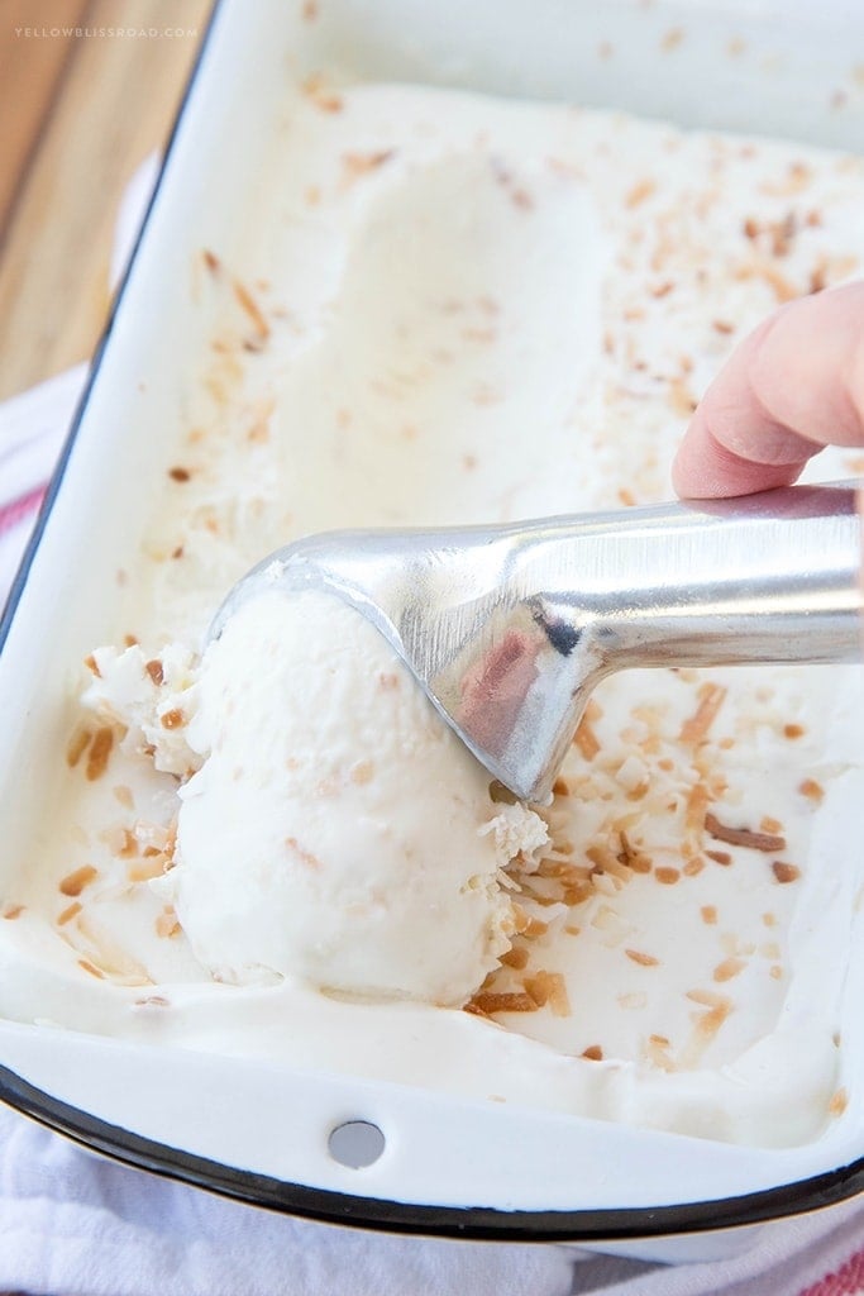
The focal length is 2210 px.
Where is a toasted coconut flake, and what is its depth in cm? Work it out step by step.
Pixel: (743, 835)
Edges: (705, 824), (786, 848)
Span in the image = √((786 - 705)² + (848 - 824)²) = 84 px
Actual span ≈ 1.2 cm
Distance from the camera = focal length · actual span / span in the image = 2210 · 1.2 / 84 = 31.6 cm
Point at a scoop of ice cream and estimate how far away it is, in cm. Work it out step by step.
Pixel: (337, 816)
Edges: (235, 614), (438, 1004)
Span in the image = √((438 - 235)² + (1004 - 614)²) = 440 px
Actual span ≈ 5.9 cm
Distance from the camera = focal length · actual span / span in the image = 2210 · 5.9 / 440 = 29.6 cm
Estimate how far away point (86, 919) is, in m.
0.309
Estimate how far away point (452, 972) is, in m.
0.299
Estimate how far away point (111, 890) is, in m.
0.312
